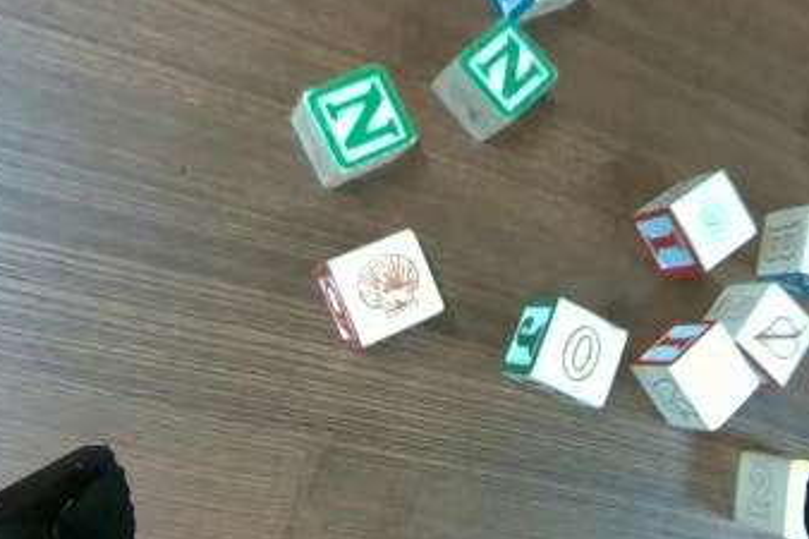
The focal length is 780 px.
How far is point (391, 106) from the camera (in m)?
0.26
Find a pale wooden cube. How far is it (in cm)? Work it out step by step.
Location: (376, 283)
Opposite edges: (361, 247), (396, 331)
Apparent span = sqrt((396 - 361)^2 + (331 - 247)^2) = 91 px
Actual span ≈ 2.9 cm
Depth = focal length * actual span / apparent span = 780 * 2.9 / 91 = 24.9 cm
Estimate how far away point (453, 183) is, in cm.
29.6
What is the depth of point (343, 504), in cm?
26.3
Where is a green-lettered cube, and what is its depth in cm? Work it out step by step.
Location: (355, 130)
Opposite edges: (331, 81), (375, 169)
Apparent span = sqrt((375 - 331)^2 + (169 - 81)^2) = 98 px
Actual span ≈ 3.2 cm
Depth = focal length * actual span / apparent span = 780 * 3.2 / 98 = 25.5 cm
